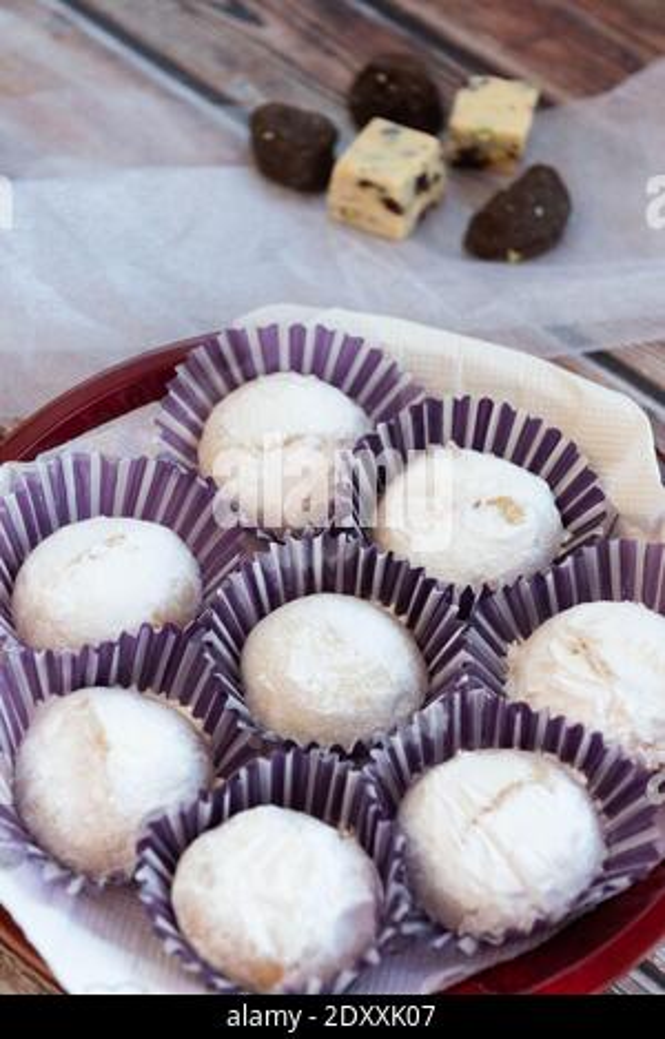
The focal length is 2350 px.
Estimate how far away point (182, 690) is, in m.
0.439
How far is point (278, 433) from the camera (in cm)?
47.2
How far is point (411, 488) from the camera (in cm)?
46.4
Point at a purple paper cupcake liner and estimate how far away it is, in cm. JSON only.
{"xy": [287, 791], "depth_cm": 41.7}
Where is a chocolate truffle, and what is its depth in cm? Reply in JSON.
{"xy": [499, 842], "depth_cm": 40.4}
